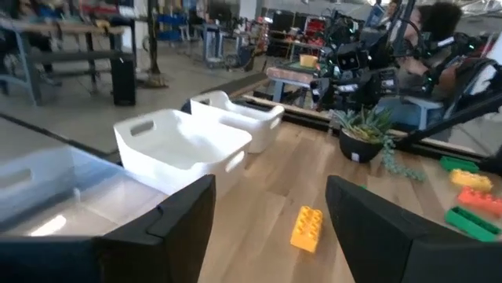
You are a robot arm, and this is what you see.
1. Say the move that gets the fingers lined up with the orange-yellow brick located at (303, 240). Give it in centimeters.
5.4 to the right, then 16.8 down
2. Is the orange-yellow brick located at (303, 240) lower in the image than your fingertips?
yes
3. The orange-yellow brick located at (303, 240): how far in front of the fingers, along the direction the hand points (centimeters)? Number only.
16.2
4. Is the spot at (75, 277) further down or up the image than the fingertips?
down
